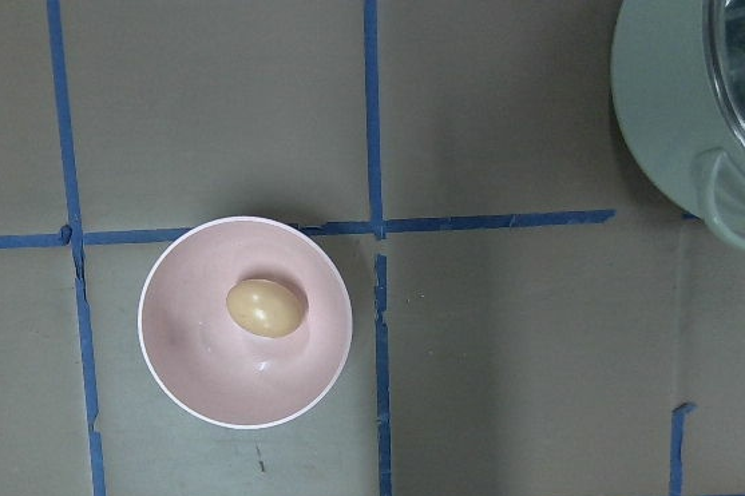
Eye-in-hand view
**Question:** Determine whether the egg @ column 265, row 308 is wider than 0.02 m. Return a boolean.
**Answer:** True

**Question:** i need the depth for the egg @ column 265, row 308
In metres, please.
**Answer:** About 0.46 m.

**Question:** The egg @ column 265, row 308 — how long is it? In metres, please.
**Answer:** About 0.06 m.

